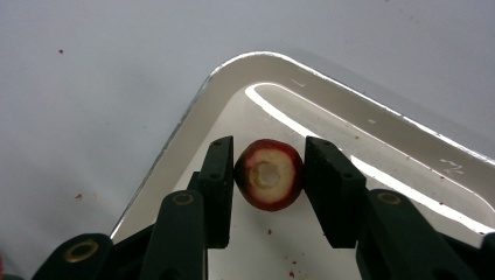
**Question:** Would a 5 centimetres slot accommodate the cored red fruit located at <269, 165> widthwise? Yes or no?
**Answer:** Yes.

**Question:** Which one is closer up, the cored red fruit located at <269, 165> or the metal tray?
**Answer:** The cored red fruit.

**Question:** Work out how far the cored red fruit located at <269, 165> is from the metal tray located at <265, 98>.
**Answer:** 5 centimetres.

